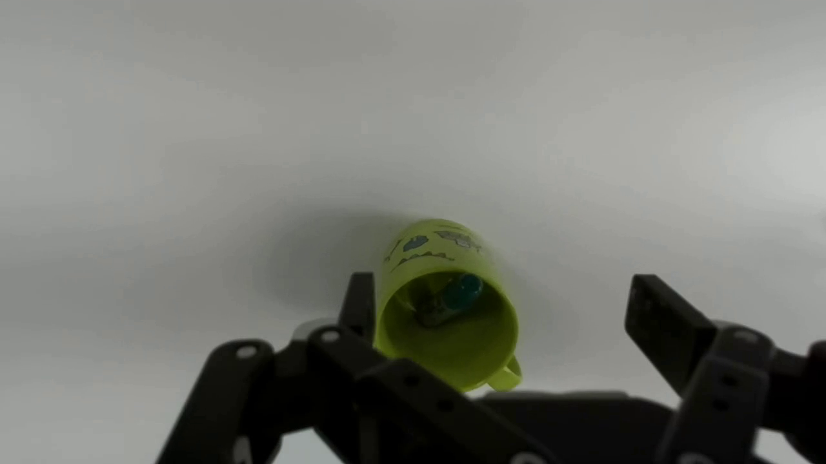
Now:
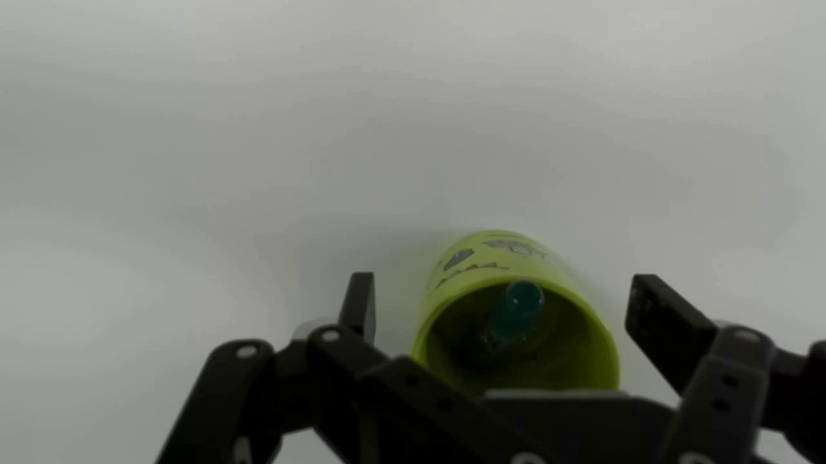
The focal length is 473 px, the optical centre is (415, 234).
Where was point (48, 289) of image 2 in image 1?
[13, 254]
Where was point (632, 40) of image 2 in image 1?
[511, 101]
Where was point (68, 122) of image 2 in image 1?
[36, 114]
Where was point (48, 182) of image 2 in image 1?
[15, 164]
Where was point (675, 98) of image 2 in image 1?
[539, 148]
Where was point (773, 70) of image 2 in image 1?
[607, 135]
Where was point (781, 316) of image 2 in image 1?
[600, 307]
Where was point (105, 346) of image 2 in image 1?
[67, 304]
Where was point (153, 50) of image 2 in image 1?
[119, 62]
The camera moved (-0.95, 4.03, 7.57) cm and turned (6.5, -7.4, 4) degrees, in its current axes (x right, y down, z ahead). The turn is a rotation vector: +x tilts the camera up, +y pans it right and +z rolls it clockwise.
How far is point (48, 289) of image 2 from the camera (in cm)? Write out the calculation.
Match in image 1: (13, 254)
Lens distortion: small
Without the rotation = (13, 254) rotated by (-6.5, 7.4, -4) degrees = (108, 328)
Shift in x = 108 - 48 = 60 px
Pixels from centre = 108 - 415 = -307 px
Depth = (focal length × move right - pixels from centre × move ahead) / shift = (473 × (-0.95) - (-307) × 7.57) / 60 = (-449.35 - (-2323.99)) / 60 = 1874.64 / 60 = 31.2 cm
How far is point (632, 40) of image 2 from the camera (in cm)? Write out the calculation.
Match in image 1: (511, 101)
Lens distortion: small
Without the rotation = (511, 101) rotated by (-6.5, 7.4, -4) degrees = (565, 145)
Shift in y = 145 - 40 = 105 px
Pixels from centre = 145 - 234 = -89 px
Depth = (focal length × move down - pixels from centre × move ahead) / shift = (473 × 4.03 - (-89) × 7.57) / 105 = (1906.19 - (-673.73)) / 105 = 2579.92 / 105 = 24.6 cm
